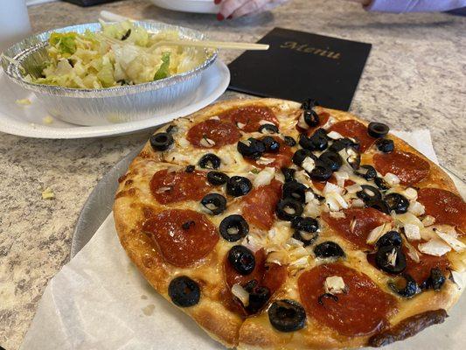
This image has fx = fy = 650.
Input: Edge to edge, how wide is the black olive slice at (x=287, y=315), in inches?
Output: 0.7 inches
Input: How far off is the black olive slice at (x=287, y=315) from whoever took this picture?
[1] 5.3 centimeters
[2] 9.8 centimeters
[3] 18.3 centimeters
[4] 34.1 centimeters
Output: 4
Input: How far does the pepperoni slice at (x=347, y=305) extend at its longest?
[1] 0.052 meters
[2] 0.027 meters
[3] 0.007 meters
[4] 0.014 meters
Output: 1
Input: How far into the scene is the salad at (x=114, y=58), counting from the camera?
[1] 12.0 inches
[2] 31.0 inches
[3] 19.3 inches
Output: 3
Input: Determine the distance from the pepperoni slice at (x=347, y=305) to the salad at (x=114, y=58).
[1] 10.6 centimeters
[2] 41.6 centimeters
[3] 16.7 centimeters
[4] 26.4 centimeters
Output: 4
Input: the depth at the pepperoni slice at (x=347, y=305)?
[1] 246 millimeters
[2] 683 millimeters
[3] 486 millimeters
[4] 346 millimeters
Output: 4
